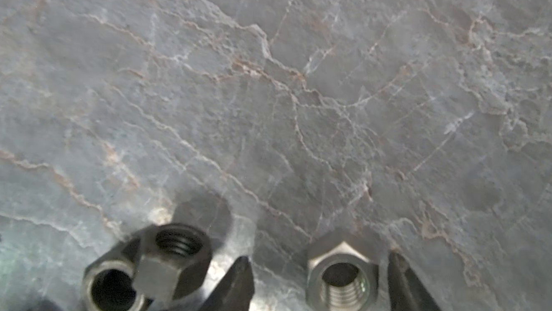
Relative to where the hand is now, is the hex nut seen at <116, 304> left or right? Left
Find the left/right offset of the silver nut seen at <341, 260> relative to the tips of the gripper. Right: 5 millimeters
